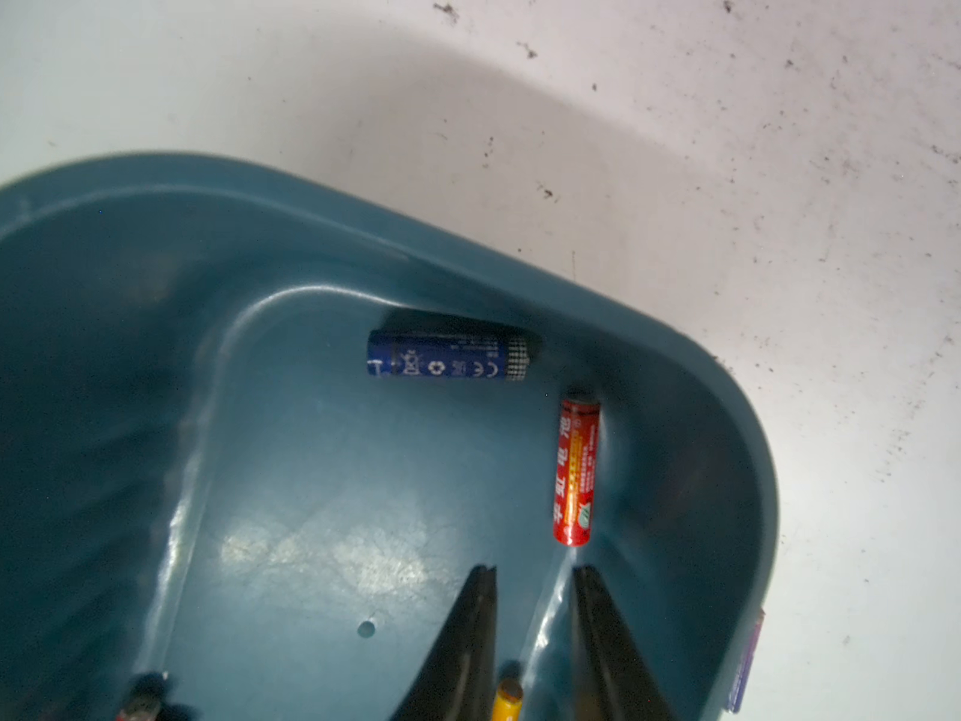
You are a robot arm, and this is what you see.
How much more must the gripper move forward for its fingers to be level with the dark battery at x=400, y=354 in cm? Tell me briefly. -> Around 4.6 centimeters to go.
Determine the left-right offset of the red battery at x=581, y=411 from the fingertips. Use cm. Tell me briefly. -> From here, 1.8 centimeters right.
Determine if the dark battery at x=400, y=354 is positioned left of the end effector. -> yes
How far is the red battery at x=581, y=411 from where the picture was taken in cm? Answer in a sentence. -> It's roughly 13.7 centimeters from the lens.
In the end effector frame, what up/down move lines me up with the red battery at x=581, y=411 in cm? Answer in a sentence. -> You need 1.2 centimeters up.
